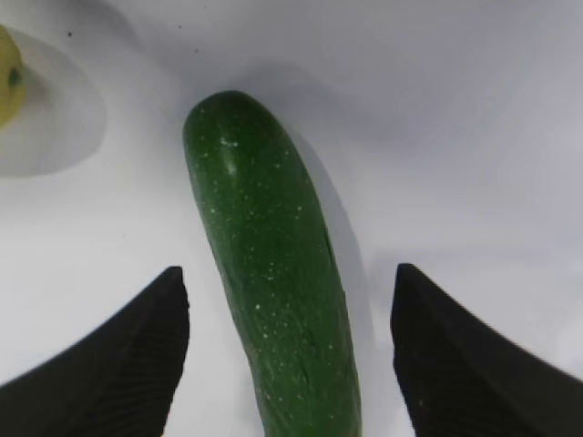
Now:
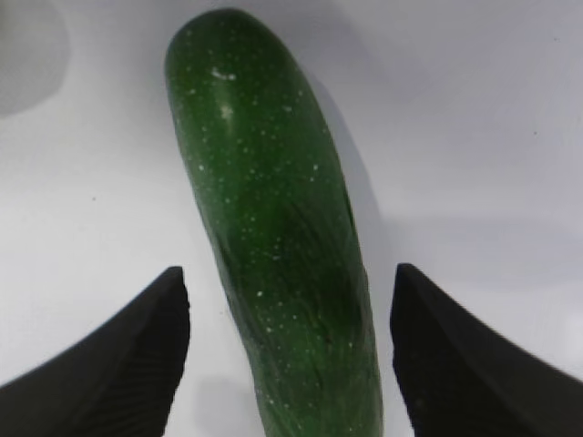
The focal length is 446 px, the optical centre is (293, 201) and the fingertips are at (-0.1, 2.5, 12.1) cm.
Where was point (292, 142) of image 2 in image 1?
[281, 190]
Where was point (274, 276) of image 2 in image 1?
[269, 292]
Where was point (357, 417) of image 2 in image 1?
[338, 406]
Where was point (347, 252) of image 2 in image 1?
[327, 274]
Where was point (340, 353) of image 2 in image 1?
[322, 354]
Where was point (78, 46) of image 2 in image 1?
[115, 118]
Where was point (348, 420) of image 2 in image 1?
[330, 408]
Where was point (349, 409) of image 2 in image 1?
[330, 399]
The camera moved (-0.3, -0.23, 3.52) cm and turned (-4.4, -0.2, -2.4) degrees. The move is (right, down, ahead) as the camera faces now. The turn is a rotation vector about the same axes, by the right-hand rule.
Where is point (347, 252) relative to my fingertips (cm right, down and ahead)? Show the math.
Match in image 1: (327, 274)
Lens distortion: small
With the camera's turn undone = (327, 274) rotated by (4.4, 0.2, 2.4) degrees = (326, 241)
Shift in x = 326 - 347 = -21 px
Pixels from centre = 326 - 293 = 33 px
Depth = (focal length * move right - pixels from centre * move ahead) / shift = (446 * (-0.3) - 33 * 3.52) / (-21) = (-133.8 - 116.16) / (-21) = -249.96 / (-21) = 11.9 cm
Right of the camera = (x - centre x) * depth / focal length = (347 - 293) * 11.9 / 446 = 1.4 cm
Down from the camera = (y - centre y) * depth / focal length = (252 - 201) * 11.9 / 446 = 1.4 cm
From the fingertips = (right, down, depth) - fingertips = (1.4, 1.4, 11.9) - (-0.1, 2.5, 12.1) = (1.5, -1.1, -0.2) cm
Between the fingers? maybe
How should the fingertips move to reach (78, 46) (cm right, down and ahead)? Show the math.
Match in image 1: (115, 118)
Lens distortion: small
With the camera's turn undone = (115, 118) rotated by (4.4, 0.2, 2.4) degrees = (118, 75)
Shift in x = 118 - 78 = 40 px
Pixels from centre = 118 - 293 = -175 px
Depth = (focal length * move right - pixels from centre * move ahead) / shift = (446 * (-0.3) - (-175) * 3.52) / 40 = (-133.8 - (-616)) / 40 = 482.2 / 40 = 12.1 cm
Right of the camera = (x - centre x) * depth / focal length = (78 - 293) * 12.1 / 446 = -5.8 cm
Down from the camera = (y - centre y) * depth / focal length = (46 - 201) * 12.1 / 446 = -4.2 cm
From the fingertips = (right, down, depth) - fingertips = (-5.8, -4.2, 12.1) - (-0.1, 2.5, 12.1) = (-5.7, -6.7, 0.0) cm
Between the fingers? no
